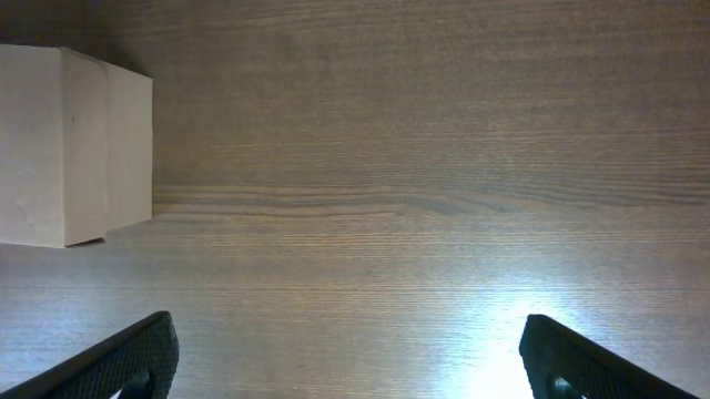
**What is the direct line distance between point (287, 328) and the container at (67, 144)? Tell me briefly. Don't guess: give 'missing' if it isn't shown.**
Looks like 238 mm.

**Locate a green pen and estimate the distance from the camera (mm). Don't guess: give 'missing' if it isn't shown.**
missing

